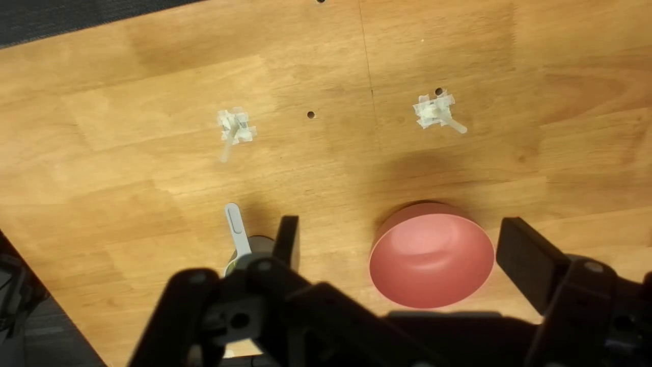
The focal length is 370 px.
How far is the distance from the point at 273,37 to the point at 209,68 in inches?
3.42

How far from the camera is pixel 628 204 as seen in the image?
20.79 inches

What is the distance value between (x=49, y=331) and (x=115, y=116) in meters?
1.99

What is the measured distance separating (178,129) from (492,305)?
0.57m

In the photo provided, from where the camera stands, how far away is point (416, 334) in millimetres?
86

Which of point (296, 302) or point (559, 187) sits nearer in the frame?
point (296, 302)

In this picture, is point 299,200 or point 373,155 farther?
point 299,200

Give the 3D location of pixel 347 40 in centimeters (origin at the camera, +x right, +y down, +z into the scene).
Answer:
(2.3, -16.7, 43.2)

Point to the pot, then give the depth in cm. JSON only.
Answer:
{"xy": [261, 244], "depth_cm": 55.7}

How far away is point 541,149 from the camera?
490mm

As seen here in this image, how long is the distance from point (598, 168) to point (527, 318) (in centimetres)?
29.3

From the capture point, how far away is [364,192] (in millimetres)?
531

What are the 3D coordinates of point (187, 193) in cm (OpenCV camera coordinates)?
(-20.3, 1.2, 54.1)

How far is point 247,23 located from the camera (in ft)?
1.40

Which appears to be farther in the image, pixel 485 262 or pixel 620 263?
pixel 620 263

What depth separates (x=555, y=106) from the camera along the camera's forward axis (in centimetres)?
46.1

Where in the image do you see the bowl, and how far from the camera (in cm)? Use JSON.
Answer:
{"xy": [430, 260], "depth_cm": 57.6}

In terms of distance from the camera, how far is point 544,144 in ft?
1.60

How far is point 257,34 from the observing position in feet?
1.42
